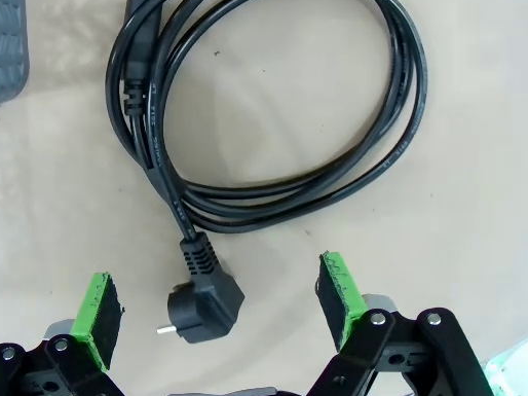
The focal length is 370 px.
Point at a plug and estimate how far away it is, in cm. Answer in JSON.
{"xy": [203, 306], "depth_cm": 18.7}
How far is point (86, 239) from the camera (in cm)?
20.6
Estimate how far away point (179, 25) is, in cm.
16.1
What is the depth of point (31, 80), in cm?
18.2
